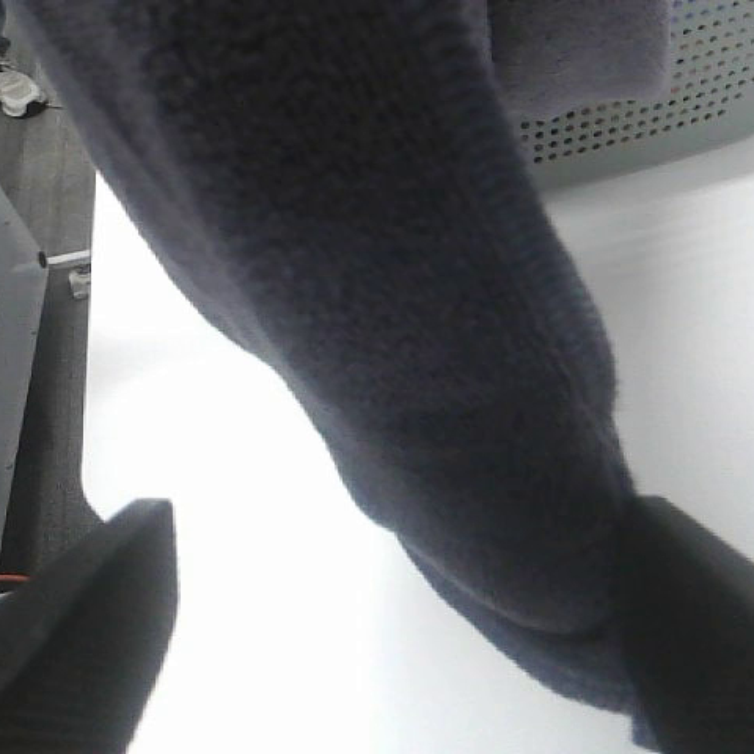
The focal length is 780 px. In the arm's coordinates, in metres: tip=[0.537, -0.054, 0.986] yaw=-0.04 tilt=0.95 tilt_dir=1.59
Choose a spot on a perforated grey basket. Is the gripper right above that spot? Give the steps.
Perforated grey basket: pixel (677, 96)
Going straight down, the gripper lands: below the image
Error right in the image: about 0.167 m
Error up in the image: about 0.359 m
Image right, in the arm's axes = (cos(yaw), sin(yaw)) = (cos(-0.04), sin(-0.04)) = (0.999, -0.040)
Image up, in the arm's axes = (-sin(yaw), cos(yaw)) = (0.040, 0.999)
Move = error right * image right + error up * image up = 0.167 * (0.999, -0.040) + 0.359 * (0.040, 0.999) = (0.181, 0.352) m
New position = tip + move = (0.537, -0.054) + (0.181, 0.352) = (0.718, 0.298) m
Length of the move = sqrt(0.181^2 + 0.352^2) = 0.396 m
Lined up (within 0.02 m)? 0.396 >= 0.02, so no
